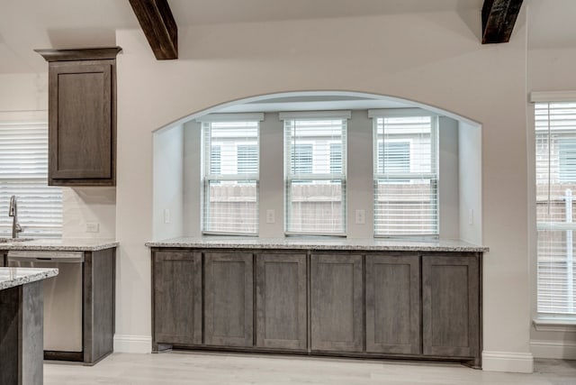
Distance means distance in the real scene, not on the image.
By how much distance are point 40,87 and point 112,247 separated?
6.26 feet

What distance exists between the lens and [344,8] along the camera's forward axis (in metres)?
3.31

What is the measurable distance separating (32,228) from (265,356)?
2.72 metres

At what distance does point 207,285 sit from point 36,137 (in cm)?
243

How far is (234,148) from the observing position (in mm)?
4297

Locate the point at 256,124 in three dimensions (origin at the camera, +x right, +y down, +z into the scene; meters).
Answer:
(-0.32, -0.69, 4.25)

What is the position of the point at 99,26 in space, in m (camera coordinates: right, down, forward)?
(-1.61, -1.41, 3.56)

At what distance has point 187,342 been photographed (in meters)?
3.50

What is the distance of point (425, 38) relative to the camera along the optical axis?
3318 mm

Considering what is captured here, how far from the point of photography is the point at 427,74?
10.9ft

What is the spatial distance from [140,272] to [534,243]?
3.40 m

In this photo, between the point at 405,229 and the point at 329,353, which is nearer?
the point at 329,353

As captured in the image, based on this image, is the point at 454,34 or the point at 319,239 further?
the point at 319,239

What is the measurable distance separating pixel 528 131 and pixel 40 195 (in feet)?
15.3

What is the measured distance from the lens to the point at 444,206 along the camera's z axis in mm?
3924

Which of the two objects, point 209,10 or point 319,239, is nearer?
point 209,10

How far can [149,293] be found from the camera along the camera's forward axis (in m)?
3.55

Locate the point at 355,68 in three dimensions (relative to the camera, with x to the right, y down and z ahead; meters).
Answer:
(0.55, -1.01, 3.39)

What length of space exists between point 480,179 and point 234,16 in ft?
7.79

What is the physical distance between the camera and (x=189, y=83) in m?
3.57

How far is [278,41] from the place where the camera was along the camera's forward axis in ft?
11.4
